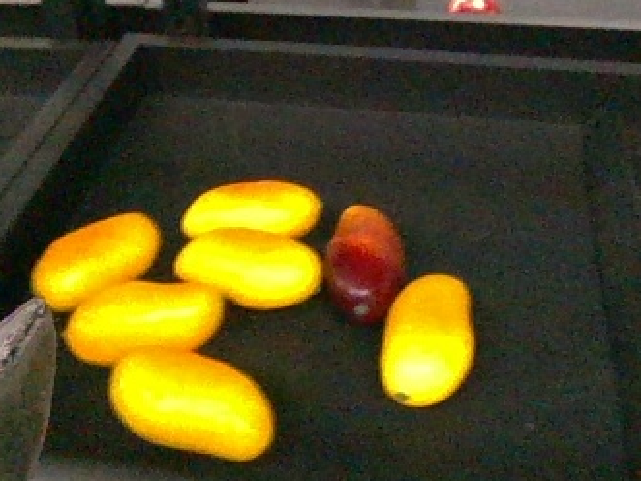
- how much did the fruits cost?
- can't tell price from a photo
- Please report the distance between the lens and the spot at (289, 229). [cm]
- 69.9 cm.
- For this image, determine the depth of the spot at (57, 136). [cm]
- 75.1 cm.
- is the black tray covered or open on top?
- open on top
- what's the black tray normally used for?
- holding or carrying items
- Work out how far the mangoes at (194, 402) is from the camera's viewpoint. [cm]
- 53.1 cm.
